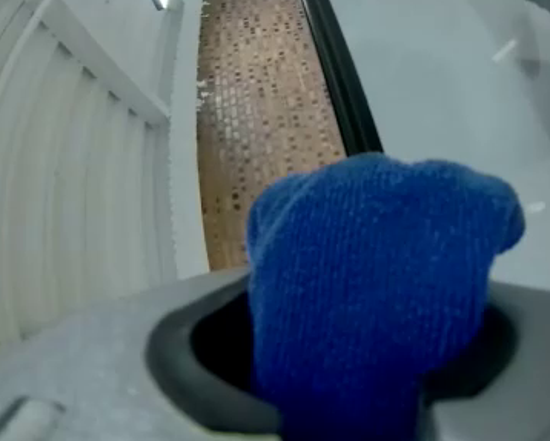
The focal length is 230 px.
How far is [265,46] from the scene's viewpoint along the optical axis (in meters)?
1.73

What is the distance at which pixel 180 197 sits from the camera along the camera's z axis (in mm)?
1683

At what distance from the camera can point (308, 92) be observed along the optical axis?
5.306ft

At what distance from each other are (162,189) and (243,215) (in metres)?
0.67

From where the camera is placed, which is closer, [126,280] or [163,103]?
[126,280]

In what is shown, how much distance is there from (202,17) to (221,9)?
233mm

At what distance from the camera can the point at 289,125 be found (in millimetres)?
1612

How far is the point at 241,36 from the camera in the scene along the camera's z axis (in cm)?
177.4

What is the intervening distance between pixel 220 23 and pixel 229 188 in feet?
5.69

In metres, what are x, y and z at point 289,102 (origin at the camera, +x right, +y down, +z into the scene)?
(0.090, -0.896, 1.633)

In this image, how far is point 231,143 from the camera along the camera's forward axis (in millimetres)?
1667

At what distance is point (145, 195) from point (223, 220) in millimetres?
657

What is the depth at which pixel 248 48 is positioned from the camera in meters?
1.75

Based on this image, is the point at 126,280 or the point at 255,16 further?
the point at 255,16

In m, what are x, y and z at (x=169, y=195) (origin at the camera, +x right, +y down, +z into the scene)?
(-0.770, -0.151, 1.699)

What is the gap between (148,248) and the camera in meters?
1.66

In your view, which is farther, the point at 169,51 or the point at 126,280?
the point at 169,51

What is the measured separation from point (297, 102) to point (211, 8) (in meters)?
1.64

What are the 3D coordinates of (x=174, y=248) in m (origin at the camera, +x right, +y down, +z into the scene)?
(-0.691, 0.208, 1.653)

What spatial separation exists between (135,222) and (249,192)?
821 millimetres

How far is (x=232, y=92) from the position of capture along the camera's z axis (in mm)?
1715
